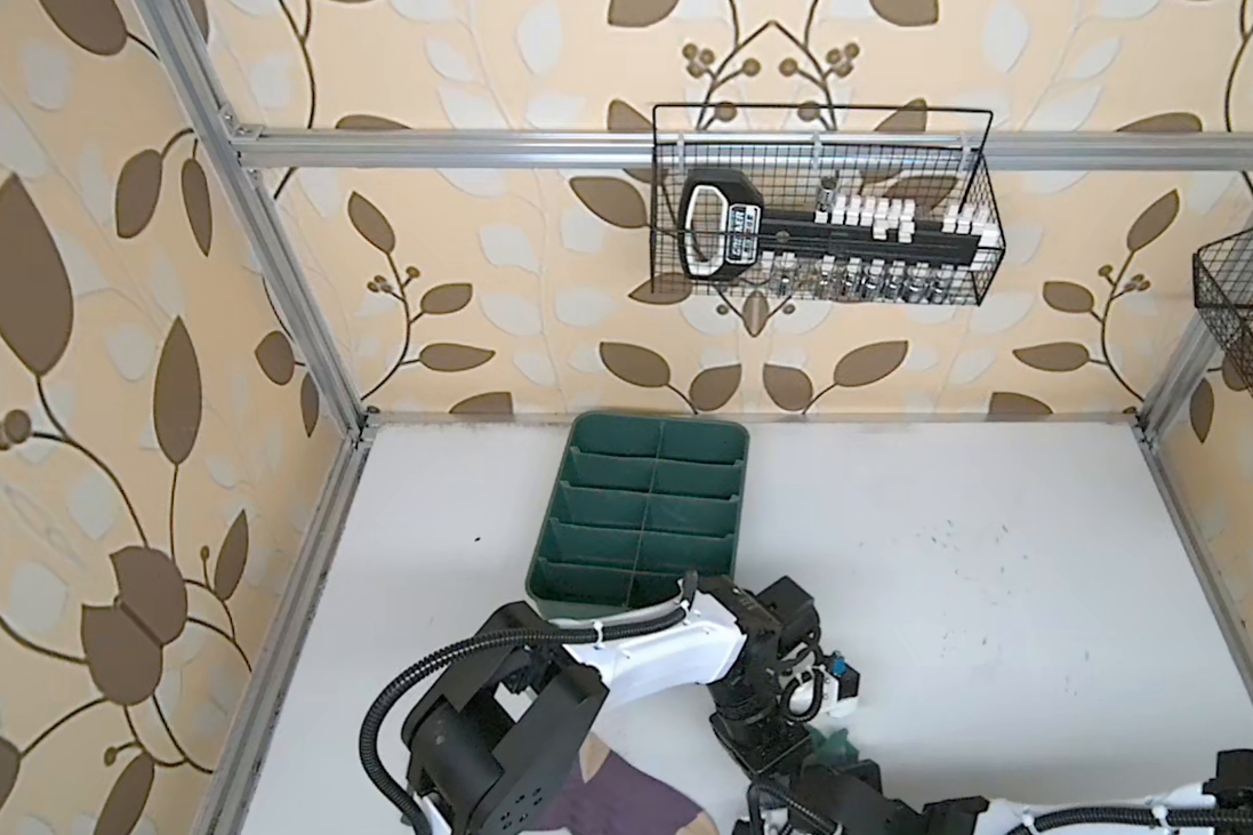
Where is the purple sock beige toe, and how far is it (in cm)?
(634, 815), 86.0 cm
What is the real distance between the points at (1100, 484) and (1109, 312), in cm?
23.2
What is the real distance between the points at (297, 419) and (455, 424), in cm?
20.8
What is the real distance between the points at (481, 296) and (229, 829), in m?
0.68
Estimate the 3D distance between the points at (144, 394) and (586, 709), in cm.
63.1
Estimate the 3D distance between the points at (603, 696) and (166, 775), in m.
0.60
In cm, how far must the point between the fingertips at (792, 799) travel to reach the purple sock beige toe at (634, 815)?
16.2
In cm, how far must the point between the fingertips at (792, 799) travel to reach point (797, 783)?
2.8
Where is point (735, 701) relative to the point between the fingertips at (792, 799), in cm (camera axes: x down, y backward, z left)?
-12.1, 9.3, 6.2
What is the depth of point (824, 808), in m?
0.66
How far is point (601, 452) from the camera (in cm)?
110.0
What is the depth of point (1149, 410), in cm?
123.1
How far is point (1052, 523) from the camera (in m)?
1.11
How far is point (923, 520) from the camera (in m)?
1.11
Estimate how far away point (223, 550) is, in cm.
95.9
